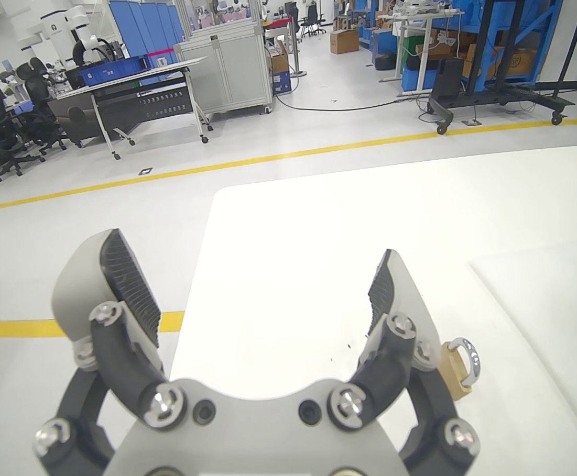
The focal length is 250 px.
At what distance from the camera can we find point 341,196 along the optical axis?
46.8 centimetres

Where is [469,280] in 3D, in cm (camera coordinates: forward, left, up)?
(32.7, -22.6, -5.3)

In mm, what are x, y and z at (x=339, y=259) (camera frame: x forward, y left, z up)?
(370, -74, -31)

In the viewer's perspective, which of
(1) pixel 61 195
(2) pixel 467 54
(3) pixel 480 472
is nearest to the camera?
(3) pixel 480 472

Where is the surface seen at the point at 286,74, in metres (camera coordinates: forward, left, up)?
(3.502, 0.026, 2.308)

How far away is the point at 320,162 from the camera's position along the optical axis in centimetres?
209.4

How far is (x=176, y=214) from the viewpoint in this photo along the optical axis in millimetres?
1775

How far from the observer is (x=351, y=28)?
18.507 ft

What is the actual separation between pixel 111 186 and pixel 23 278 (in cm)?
110.3

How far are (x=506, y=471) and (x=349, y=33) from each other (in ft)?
22.45

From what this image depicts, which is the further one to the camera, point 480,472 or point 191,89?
point 191,89

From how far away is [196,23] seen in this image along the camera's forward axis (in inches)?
103.92

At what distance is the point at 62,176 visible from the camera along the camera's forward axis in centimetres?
258.5

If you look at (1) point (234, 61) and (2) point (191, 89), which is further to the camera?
(1) point (234, 61)

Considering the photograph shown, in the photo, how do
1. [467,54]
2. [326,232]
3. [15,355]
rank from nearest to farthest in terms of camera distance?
[326,232] → [15,355] → [467,54]

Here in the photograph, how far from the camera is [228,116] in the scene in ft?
10.40

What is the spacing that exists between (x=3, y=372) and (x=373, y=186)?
5.909 feet

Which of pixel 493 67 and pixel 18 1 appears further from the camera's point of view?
pixel 18 1

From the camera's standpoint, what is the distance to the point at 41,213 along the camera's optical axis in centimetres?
203.2

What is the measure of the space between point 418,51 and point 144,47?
209.72 inches

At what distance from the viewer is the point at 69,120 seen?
9.830ft

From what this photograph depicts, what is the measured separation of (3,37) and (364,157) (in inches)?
290.08

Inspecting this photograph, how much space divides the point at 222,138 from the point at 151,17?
4639 mm
